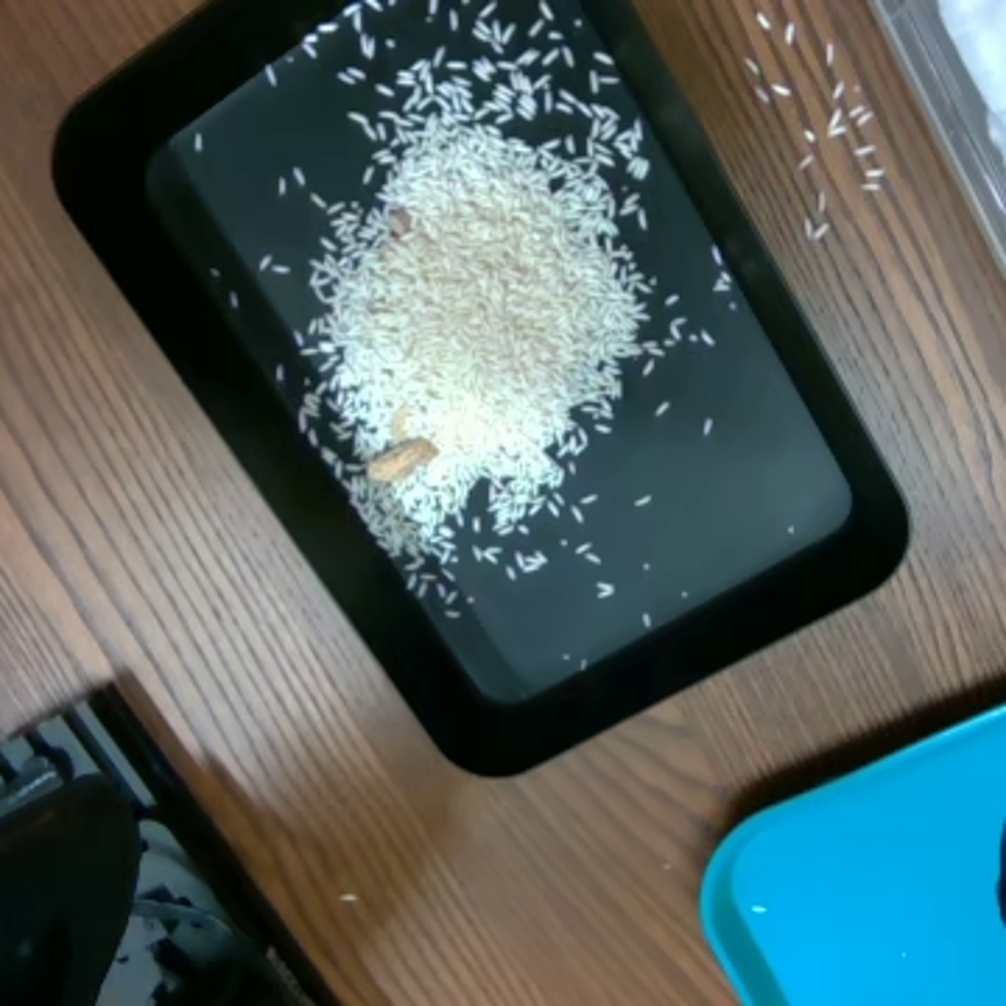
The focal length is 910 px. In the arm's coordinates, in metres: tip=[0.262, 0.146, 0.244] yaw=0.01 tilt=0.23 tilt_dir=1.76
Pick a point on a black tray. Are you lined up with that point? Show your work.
Black tray: pixel (767, 540)
Where the gripper would land: (602, 442)
Offset right in the picture ≈ 0.064 m
Offset up in the picture ≈ -0.038 m
Picture right, in the arm's axes = (cos(yaw), sin(yaw)) = (cos(0.01), sin(0.01)) = (1.000, 0.010)
Picture up, in the arm's axes = (-sin(yaw), cos(yaw)) = (-0.010, 1.000)
Move = offset right × picture right + offset up × picture up = 0.064 × (1.000, 0.010) + (-0.038) × (-0.010, 1.000) = (0.064, -0.037) m
Goal = tip + move = (0.262, 0.146) + (0.064, -0.037) = (0.326, 0.109) m
Distance to move = √(0.064² + (-0.037)²) = 0.074 m
Lined up (within 0.02 m)? 0.074 ≥ 0.02, so no
